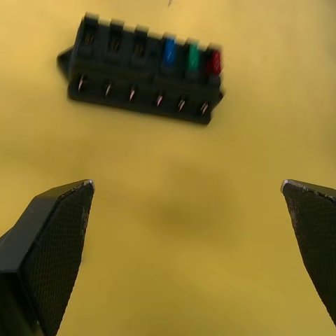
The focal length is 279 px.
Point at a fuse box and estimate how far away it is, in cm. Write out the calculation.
Location: (145, 70)
Opposite edges: (62, 53), (222, 89)
Size in pixels = sqrt((222 - 62)**2 + (89 - 53)**2) = 164 px
Physical size ~ 9.7 cm
Depth = focal length * physical size / size in pixels = 279 * 9.7 / 164 = 16.5 cm
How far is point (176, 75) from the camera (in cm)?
16.0
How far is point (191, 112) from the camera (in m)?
0.174
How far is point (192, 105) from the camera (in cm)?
17.1
